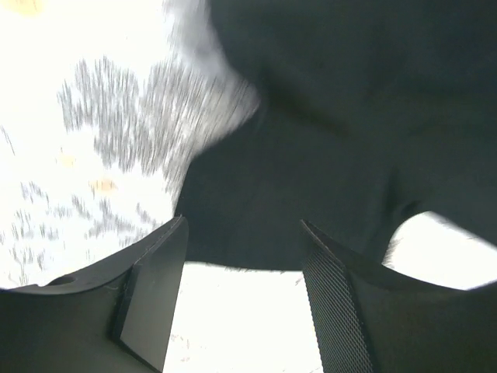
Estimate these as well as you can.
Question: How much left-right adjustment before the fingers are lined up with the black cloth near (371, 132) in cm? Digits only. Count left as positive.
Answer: -9.5

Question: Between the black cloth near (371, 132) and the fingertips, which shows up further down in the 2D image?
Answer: the fingertips

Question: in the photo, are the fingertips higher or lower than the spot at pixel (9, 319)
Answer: higher

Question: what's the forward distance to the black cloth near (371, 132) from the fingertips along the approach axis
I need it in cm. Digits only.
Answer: 9.1

